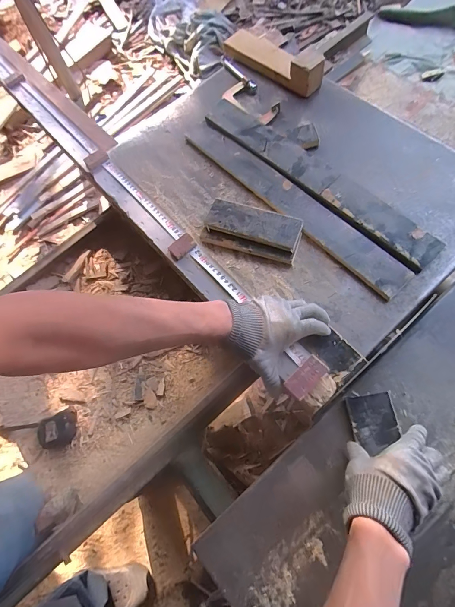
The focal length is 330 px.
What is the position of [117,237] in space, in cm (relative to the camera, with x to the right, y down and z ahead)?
(-25.3, -15.2, 76.4)

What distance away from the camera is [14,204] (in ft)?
5.217

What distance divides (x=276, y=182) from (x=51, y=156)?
1.518 meters

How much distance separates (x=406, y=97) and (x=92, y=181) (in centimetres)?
77.5

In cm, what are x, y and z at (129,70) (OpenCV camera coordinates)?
(-56.0, -133.7, 190.7)

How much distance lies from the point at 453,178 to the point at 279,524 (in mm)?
668

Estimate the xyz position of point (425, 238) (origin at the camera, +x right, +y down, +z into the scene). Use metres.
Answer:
(0.337, -0.111, 0.567)

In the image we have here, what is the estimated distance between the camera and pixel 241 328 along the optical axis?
17.92 inches

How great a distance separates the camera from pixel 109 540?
1144 mm

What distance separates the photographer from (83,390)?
2.173 feet

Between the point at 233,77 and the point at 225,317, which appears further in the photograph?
the point at 233,77

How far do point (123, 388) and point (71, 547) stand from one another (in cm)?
26.9

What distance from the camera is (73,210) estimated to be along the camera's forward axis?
155.7 centimetres

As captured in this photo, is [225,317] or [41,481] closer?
[225,317]

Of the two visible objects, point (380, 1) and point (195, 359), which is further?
point (380, 1)

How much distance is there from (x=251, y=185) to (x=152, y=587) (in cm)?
127.1

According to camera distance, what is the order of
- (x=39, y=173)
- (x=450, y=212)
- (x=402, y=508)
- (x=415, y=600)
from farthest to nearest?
(x=39, y=173) > (x=450, y=212) > (x=415, y=600) > (x=402, y=508)

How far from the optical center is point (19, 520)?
1.680ft

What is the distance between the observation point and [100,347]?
33.1 cm

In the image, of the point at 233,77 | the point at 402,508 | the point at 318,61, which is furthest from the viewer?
the point at 233,77

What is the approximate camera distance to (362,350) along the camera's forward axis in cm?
53.3

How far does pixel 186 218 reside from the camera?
0.687m

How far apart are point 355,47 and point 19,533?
4.252ft
